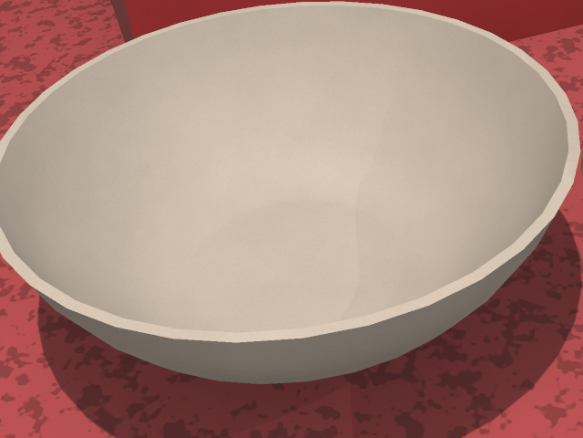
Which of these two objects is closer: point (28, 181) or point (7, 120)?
point (28, 181)

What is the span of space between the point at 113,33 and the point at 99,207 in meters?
0.172

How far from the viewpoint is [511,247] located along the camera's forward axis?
221 millimetres

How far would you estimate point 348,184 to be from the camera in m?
0.329

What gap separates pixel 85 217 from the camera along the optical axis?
0.298 metres

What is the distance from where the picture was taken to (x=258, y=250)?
1.011 ft

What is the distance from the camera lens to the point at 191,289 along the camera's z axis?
0.296m

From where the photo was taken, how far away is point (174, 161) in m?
0.328

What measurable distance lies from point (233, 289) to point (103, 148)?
0.217 feet

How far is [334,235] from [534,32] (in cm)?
15.8

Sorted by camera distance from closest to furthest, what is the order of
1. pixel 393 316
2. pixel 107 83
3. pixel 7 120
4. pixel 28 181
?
pixel 393 316, pixel 28 181, pixel 107 83, pixel 7 120

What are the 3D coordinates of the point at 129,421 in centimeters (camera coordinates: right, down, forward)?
(-4.5, 5.6, 26.2)

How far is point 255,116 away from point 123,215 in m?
0.062

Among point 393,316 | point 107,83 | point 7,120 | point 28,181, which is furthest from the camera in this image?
point 7,120

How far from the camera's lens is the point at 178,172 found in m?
0.328

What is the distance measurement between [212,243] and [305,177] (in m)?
0.043

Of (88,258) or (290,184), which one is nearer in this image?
(88,258)

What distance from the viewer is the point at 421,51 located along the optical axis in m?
0.320

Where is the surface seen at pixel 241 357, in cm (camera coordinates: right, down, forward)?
(-1.1, 3.1, 21.2)

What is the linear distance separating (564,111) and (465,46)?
5.5 centimetres

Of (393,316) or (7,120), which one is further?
(7,120)

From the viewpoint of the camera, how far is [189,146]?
33.2 centimetres

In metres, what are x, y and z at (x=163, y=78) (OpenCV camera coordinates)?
(-0.044, -0.048, 0.329)
